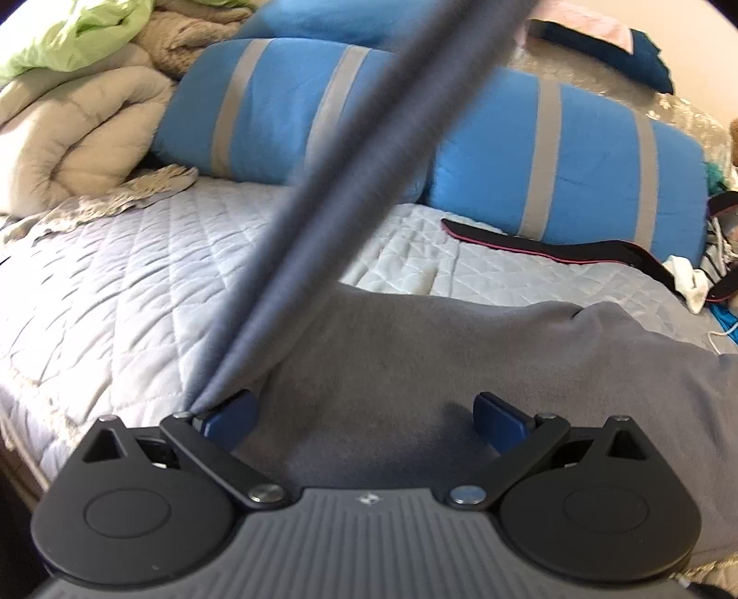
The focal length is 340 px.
Which is nearest the camera out of the surface at <453, 216> and the quilt at <116, 286>?
The quilt at <116, 286>
For this image, determine the depth of the pillows at <577, 157>.
Approx. 466 mm
Find the distance between the surface at <471, 239> and the camera.
Approx. 467 mm
Along the viewing direction, how far away is the surface at <485, 147>?
Approx. 512 mm
